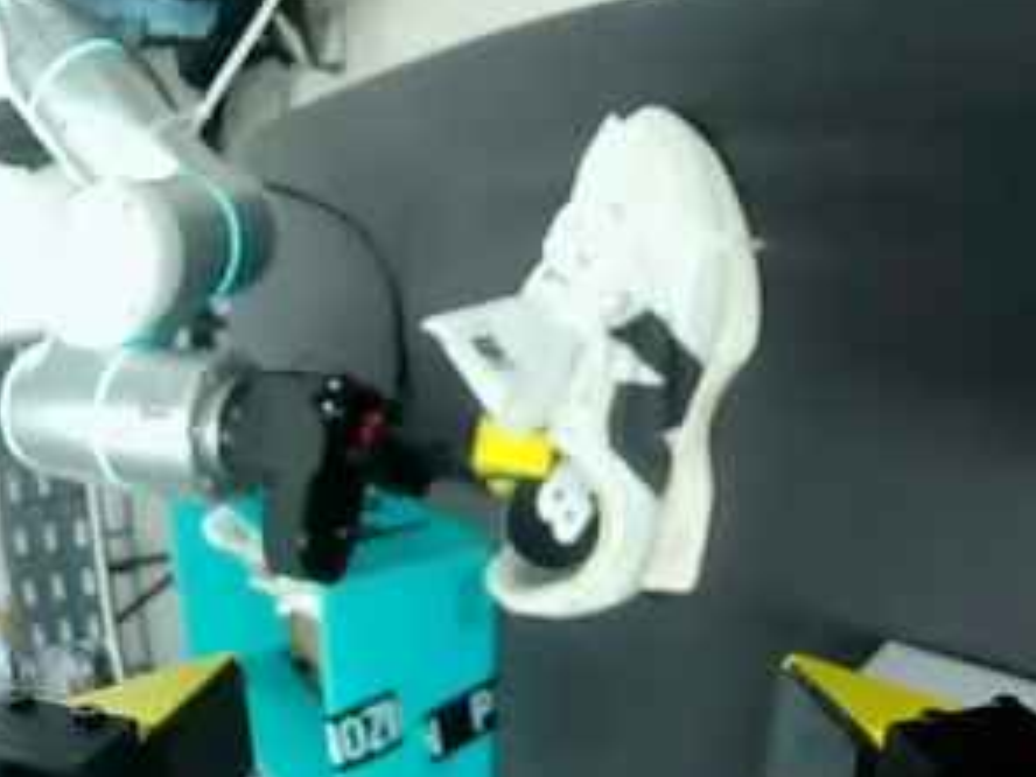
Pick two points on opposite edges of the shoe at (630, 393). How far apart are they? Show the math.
True span ≈ 27.4 cm
Edge pixels: (606, 605), (662, 111)
Span in pixels = √((662 - 606)² + (605 - 111)²) = 497 px
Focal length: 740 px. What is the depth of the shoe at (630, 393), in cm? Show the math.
Depth = focal length · true span / span in pixels = 740 · 27.4 / 497 = 40.8 cm
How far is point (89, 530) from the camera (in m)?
2.516
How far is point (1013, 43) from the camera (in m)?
0.264
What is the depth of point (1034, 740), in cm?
6.6
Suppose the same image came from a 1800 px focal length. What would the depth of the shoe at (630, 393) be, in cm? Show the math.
Depth = focal length · true span / span in pixels = 1800 · 27.4 / 497 = 99.2 cm
